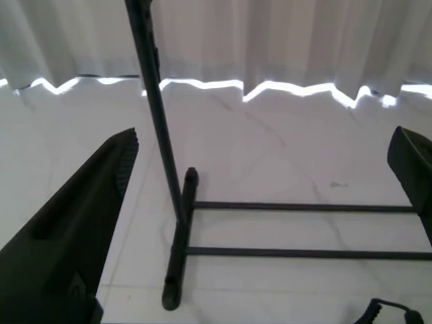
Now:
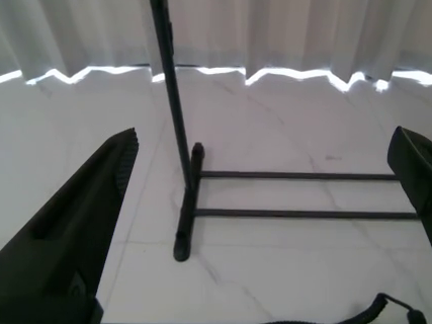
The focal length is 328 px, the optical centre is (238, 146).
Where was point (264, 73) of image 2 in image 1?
[263, 88]
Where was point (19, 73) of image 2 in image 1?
[4, 82]
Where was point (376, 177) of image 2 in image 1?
[388, 209]
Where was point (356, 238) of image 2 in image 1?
[365, 282]
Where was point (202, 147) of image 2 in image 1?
[196, 172]
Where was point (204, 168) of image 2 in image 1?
[198, 198]
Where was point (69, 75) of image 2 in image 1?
[56, 85]
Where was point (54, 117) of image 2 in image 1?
[37, 135]
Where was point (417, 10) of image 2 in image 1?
[429, 23]
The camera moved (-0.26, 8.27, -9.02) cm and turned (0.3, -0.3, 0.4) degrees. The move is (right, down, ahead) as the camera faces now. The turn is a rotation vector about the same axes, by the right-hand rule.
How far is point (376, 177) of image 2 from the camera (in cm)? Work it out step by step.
Match in image 1: (388, 209)
Lens distortion: small
Without the rotation = (388, 209) rotated by (-0.3, 0.3, -0.4) degrees = (391, 210)
Shift in y = 210 - 177 = 33 px
Pixels from centre = 210 - 146 = 64 px
Depth = (focal length * move down - pixels from centre * move ahead) / shift = (328 * 8.27 - 64 * (-9.02)) / 33 = (2712.56 - (-577.28)) / 33 = 3289.84 / 33 = 99.7 cm
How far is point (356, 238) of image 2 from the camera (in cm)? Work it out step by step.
Match in image 1: (365, 282)
Lens distortion: small
Without the rotation = (365, 282) rotated by (-0.3, 0.3, -0.4) degrees = (368, 283)
Shift in y = 283 - 238 = 45 px
Pixels from centre = 283 - 146 = 137 px
Depth = (focal length * move down - pixels from centre * move ahead) / shift = (328 * 8.27 - 137 * (-9.02)) / 45 = (2712.56 - (-1235.74)) / 45 = 3948.3 / 45 = 87.7 cm
